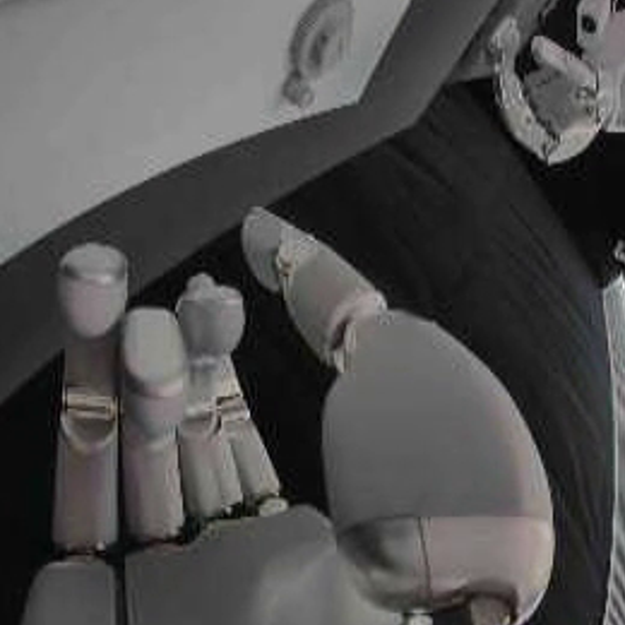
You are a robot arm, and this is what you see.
depth of the board at pixel column 85, row 63
(Unit: millimeters) No need to be exact.
Answer: 102 mm
In this image, which is closer: the surface at column 575, row 426 or the surface at column 484, row 167?
Answer: The surface at column 575, row 426
Depth reading at the surface at column 539, row 200? (Unit: millimeters) No need to be exact.
Answer: 1634 mm
how far away is the surface at column 412, row 183 from the camera in this shot
(Unit: millimeters) No need to be exact.
Answer: 1488 mm
Give me the range from the camera to the surface at column 8, row 356. (Unit: millimeters) No need to be exact.
Answer: 169 mm
In this image, which is closer: the surface at column 99, row 186 or the surface at column 330, row 87?
Answer: The surface at column 99, row 186
